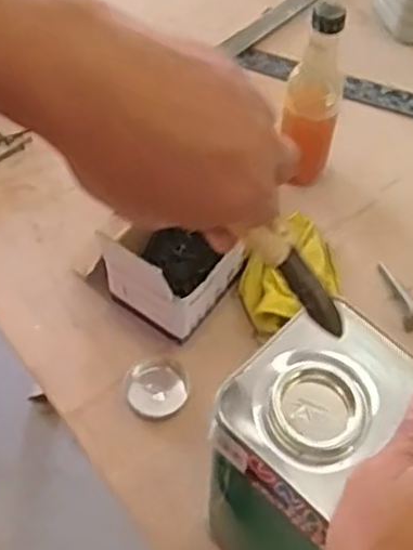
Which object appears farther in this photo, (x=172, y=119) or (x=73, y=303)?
(x=73, y=303)

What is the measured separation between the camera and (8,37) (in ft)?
0.80

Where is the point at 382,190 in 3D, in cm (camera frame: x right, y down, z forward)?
(19.0, -9.2, 78.2)

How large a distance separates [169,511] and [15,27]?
44.2cm

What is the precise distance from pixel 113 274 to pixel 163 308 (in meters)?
0.06

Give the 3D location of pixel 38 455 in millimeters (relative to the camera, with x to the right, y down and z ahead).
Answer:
(-309, 328, 1427)

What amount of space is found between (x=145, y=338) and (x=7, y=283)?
140 millimetres

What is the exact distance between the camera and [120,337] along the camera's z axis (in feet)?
2.21

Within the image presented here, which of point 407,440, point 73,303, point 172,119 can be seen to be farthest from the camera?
point 73,303

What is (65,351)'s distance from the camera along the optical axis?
0.67 meters

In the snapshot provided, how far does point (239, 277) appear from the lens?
2.298 ft

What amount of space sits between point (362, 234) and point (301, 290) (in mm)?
422

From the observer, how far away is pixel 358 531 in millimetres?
341

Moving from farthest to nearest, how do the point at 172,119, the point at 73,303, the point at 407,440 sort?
the point at 73,303 → the point at 407,440 → the point at 172,119

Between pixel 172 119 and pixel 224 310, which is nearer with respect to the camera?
pixel 172 119

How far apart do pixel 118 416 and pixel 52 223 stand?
213 mm

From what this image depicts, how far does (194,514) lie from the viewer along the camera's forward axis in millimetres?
592

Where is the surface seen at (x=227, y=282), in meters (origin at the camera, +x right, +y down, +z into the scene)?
(0.019, 0.005, 0.688)

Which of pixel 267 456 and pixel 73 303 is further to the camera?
pixel 73 303

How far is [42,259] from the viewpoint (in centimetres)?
71.3

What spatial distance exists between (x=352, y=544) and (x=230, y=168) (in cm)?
17.8

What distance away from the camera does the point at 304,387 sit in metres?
0.42

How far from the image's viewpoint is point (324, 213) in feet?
2.49
